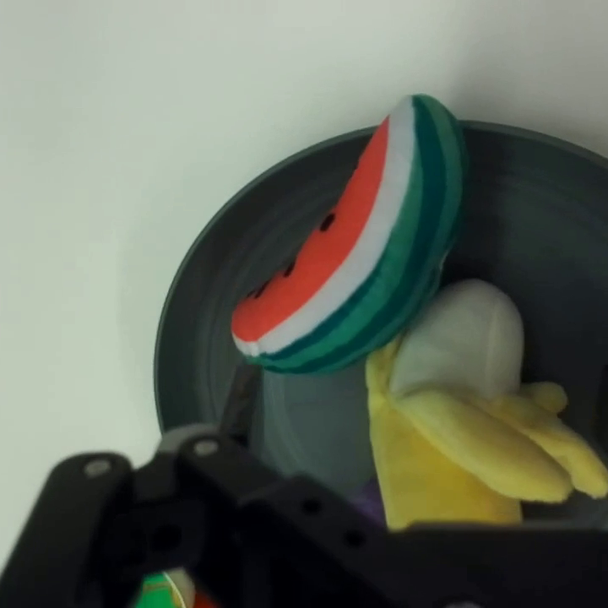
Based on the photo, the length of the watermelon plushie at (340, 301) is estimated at 11.2cm.
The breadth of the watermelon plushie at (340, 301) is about 4.7cm.
